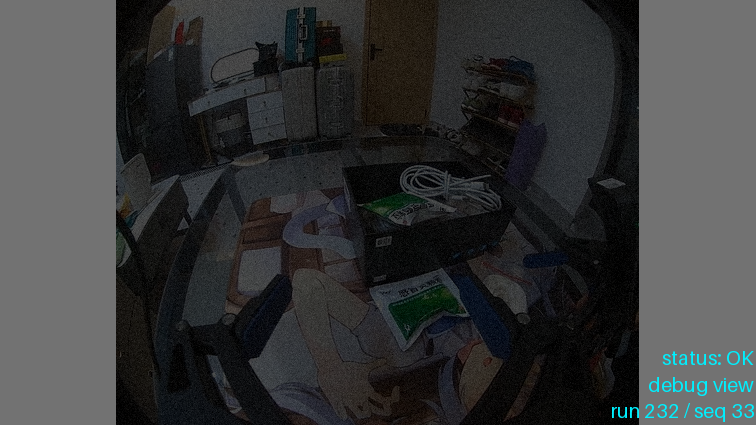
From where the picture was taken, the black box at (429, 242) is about 17.2 centimeters away.
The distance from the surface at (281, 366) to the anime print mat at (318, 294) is 8.2 centimeters.
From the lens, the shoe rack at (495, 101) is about 130.4 centimeters away.
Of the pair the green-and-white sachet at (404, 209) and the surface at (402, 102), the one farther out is the surface at (402, 102).
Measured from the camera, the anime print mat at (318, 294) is 18.2 centimeters away.
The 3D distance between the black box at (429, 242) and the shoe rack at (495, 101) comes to 181.6 centimeters.
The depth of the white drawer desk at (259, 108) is 137.8 centimeters.
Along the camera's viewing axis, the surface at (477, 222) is 17.8 centimeters out.
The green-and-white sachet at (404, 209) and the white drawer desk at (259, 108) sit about 187.9 centimeters from each other.
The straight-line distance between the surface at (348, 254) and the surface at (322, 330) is 9.2 centimeters.
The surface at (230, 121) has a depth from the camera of 134.1 centimeters.
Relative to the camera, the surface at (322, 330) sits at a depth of 15.3 centimeters.
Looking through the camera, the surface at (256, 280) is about 18.5 centimeters away.
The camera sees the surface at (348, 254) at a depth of 22.4 centimeters.
